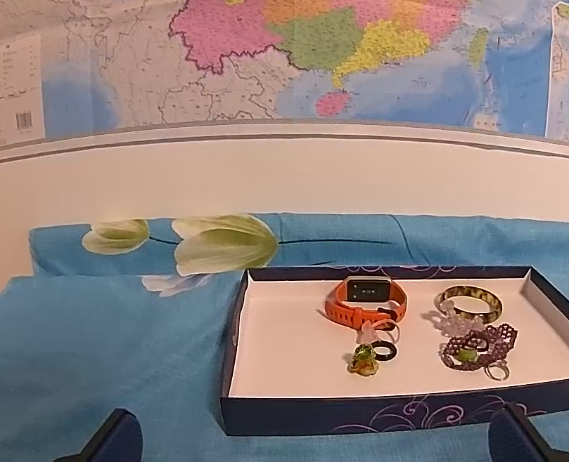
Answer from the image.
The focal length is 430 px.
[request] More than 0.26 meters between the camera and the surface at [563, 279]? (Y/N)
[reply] Y
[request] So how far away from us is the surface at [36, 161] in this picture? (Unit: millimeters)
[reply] I'd say 493 millimeters.
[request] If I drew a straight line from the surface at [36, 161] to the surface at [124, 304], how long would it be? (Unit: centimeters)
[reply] Approximately 25.4 centimeters.
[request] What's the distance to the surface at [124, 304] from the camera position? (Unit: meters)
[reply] It's about 0.397 meters away.
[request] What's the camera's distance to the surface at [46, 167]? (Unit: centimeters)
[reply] I'd say 49.6 centimeters.
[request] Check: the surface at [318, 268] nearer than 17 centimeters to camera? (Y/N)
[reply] N
